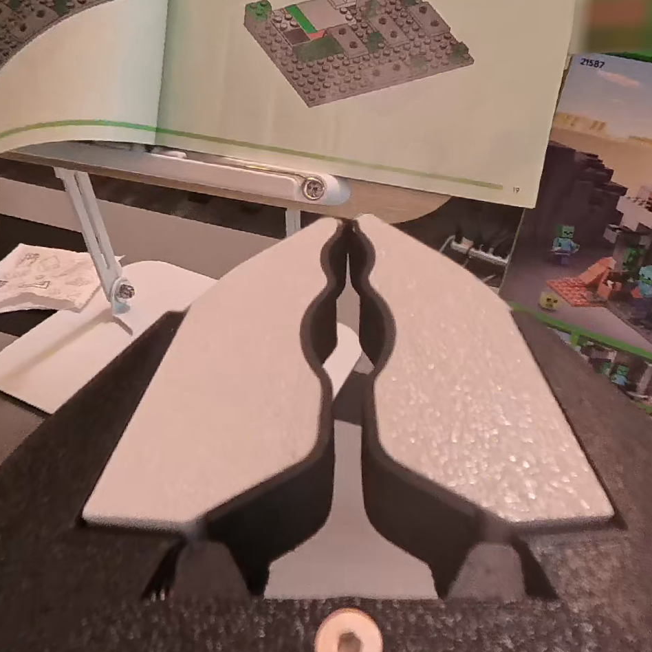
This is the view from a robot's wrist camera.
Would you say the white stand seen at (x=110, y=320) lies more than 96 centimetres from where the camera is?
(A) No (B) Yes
A
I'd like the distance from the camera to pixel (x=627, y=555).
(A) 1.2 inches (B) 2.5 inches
B
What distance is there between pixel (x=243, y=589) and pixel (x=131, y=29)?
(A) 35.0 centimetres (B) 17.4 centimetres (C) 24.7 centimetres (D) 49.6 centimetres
C
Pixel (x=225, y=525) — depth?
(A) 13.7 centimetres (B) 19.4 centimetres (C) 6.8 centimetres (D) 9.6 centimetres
C
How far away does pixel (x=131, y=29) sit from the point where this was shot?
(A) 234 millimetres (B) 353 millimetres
A
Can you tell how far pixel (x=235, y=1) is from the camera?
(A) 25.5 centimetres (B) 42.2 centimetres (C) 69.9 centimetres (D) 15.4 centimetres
A
